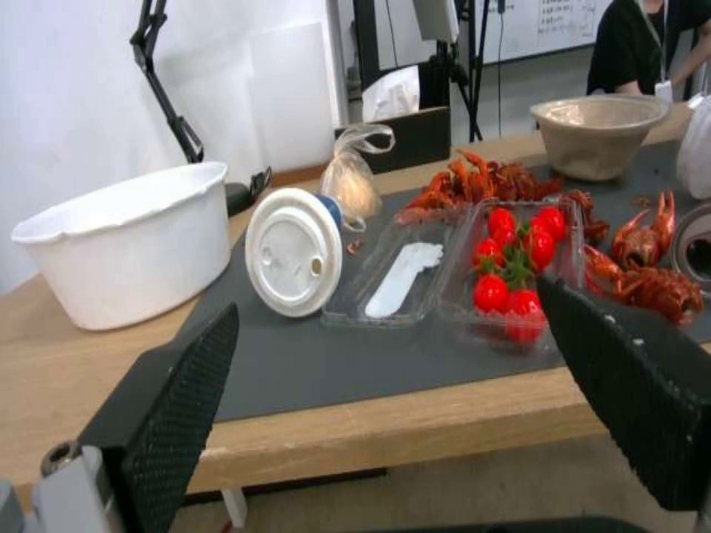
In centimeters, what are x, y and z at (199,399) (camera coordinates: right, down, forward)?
(-4.0, 2.5, 9.2)

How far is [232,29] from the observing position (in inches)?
29.57

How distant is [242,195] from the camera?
0.70m

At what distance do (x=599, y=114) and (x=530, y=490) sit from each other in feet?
2.72

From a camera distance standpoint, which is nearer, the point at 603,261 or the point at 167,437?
the point at 167,437

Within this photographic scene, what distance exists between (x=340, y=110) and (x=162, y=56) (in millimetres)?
389

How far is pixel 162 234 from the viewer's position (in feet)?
1.21

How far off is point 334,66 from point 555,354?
70.2 centimetres

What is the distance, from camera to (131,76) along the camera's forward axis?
776 millimetres

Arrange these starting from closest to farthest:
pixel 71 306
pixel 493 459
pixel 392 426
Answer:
1. pixel 392 426
2. pixel 71 306
3. pixel 493 459

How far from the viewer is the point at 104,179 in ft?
2.77

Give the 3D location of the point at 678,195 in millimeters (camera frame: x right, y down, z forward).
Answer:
(384, -66, 425)

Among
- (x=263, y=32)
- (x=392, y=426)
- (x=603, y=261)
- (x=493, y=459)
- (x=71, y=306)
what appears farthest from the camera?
(x=493, y=459)

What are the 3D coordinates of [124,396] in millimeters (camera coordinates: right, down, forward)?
(-50, 21, 78)

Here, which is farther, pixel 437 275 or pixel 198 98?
pixel 198 98

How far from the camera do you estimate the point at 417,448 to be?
223mm

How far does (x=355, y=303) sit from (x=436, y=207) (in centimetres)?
19.4

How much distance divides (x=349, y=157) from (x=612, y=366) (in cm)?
46.7

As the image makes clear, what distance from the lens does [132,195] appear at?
0.52 meters

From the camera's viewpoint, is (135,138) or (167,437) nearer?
(167,437)

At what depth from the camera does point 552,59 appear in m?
2.66

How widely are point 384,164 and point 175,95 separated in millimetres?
476

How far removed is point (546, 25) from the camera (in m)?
2.44
